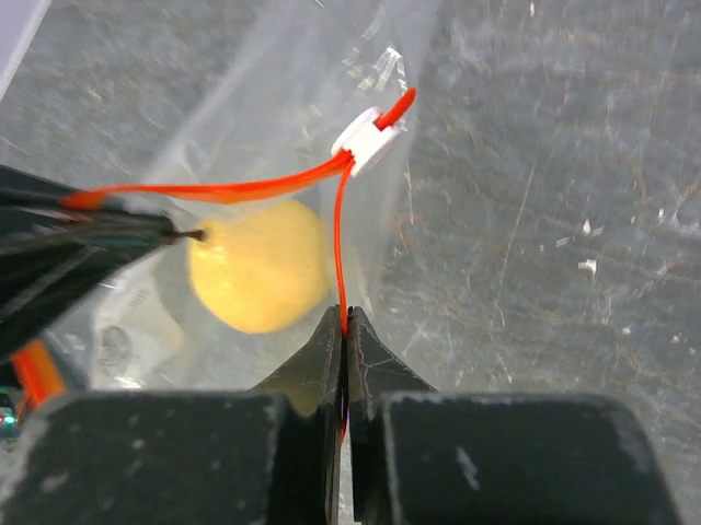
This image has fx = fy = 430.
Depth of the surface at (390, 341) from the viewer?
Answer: 31.8 cm
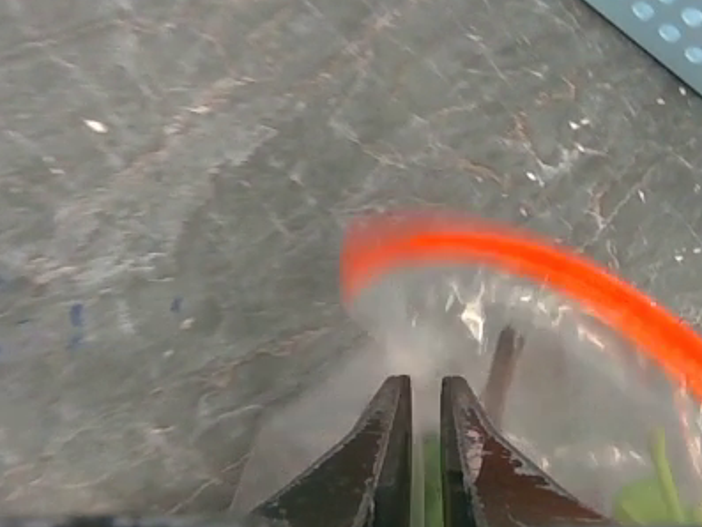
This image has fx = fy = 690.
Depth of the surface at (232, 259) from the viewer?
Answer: 25.4 cm
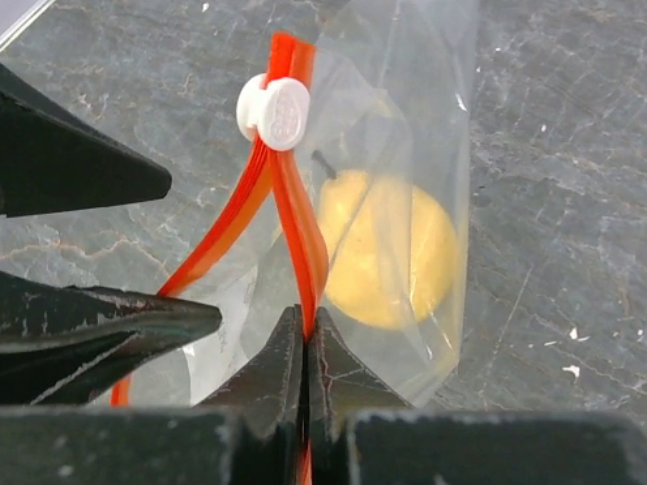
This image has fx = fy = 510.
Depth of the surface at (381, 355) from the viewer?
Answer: 37.0 cm
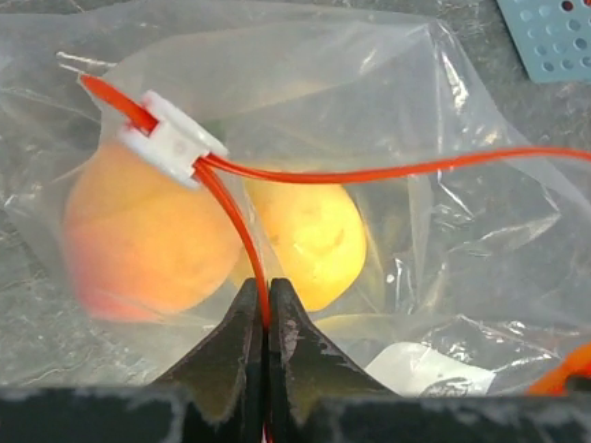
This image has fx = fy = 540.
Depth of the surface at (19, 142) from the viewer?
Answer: 25.0 cm
